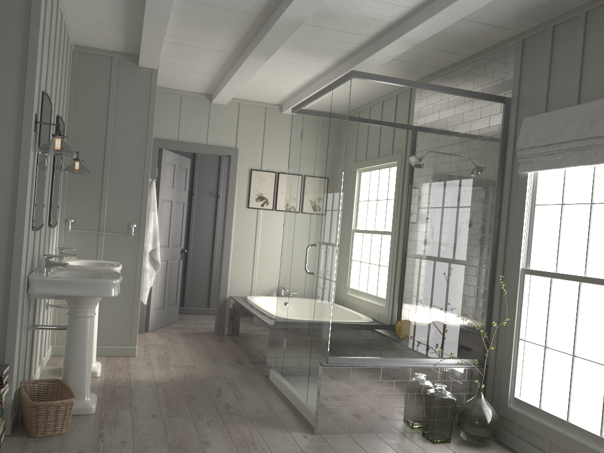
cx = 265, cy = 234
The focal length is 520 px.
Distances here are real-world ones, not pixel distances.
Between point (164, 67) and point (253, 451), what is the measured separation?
3675mm

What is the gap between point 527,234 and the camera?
135 inches

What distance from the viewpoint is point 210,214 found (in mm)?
7376

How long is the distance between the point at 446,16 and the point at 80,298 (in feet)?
9.49

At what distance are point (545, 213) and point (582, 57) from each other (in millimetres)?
953

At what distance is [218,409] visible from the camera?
3.67 metres

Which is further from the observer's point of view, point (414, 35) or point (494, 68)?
point (494, 68)

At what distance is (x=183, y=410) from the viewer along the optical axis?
360 centimetres

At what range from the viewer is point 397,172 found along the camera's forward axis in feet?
11.4

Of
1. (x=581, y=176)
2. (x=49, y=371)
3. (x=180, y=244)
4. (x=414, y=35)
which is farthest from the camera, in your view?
(x=180, y=244)

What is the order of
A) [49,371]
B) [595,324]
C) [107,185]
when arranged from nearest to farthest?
[595,324] < [49,371] < [107,185]

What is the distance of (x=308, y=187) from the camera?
3990 mm

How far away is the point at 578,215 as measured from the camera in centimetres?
310

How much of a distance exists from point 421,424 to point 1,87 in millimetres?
3363

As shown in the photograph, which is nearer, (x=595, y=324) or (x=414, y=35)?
(x=595, y=324)

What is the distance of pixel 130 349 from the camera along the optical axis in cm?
486

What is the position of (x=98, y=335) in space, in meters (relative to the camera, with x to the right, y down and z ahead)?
(-1.54, 0.93, 4.79)

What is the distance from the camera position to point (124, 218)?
4.81 m

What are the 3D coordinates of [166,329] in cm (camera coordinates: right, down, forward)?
(-118, 113, 620)

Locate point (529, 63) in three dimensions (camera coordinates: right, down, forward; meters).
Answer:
(1.78, -1.15, 3.51)

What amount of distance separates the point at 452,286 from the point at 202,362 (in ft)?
7.90

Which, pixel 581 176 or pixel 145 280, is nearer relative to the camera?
pixel 581 176

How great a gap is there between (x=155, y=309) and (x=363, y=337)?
328 centimetres
